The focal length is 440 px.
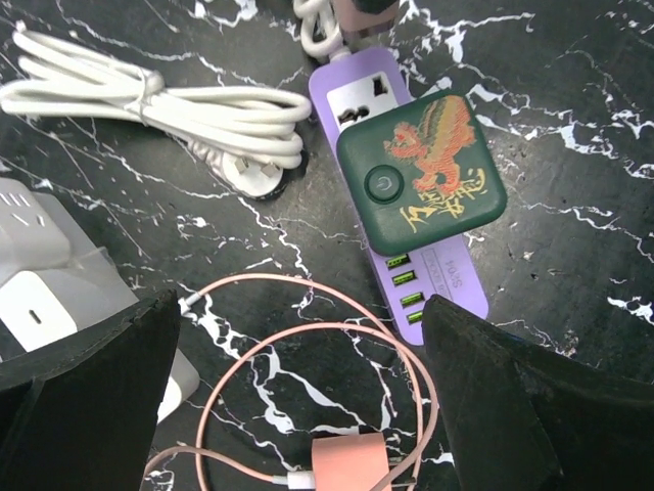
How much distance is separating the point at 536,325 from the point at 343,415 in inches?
4.98

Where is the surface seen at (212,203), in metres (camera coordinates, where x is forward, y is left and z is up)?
(0.270, 0.071, 0.026)

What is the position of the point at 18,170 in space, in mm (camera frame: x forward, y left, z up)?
(274, 199, 48)

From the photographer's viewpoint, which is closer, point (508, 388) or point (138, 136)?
point (508, 388)

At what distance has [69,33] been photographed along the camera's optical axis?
0.894 ft

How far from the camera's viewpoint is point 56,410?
7.4 centimetres

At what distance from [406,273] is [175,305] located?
0.133 m

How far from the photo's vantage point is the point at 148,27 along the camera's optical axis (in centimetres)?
27.1

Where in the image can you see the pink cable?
[290,279]

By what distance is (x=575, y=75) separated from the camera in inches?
10.37

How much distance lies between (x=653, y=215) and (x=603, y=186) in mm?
33

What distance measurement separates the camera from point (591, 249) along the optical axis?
263mm

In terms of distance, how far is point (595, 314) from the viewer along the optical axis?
0.865 ft

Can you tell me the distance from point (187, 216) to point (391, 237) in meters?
0.147

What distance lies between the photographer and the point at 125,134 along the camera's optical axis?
0.271 metres

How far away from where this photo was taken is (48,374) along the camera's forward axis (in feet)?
0.246

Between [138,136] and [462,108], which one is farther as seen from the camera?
[138,136]

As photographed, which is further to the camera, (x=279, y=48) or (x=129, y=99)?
(x=279, y=48)
